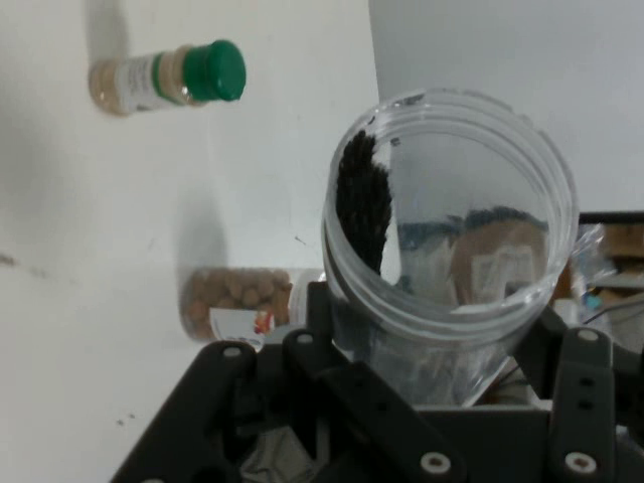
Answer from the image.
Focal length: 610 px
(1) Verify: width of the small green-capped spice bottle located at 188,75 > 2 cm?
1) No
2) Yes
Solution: 2
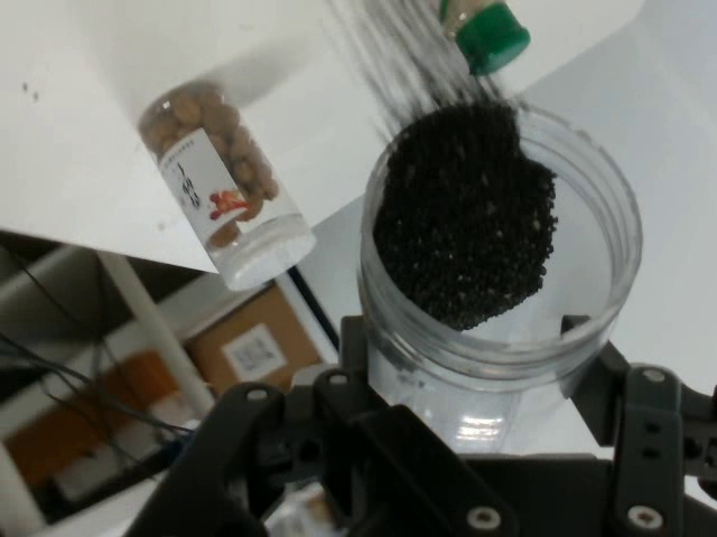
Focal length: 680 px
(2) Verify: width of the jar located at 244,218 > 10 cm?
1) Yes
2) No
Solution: 2
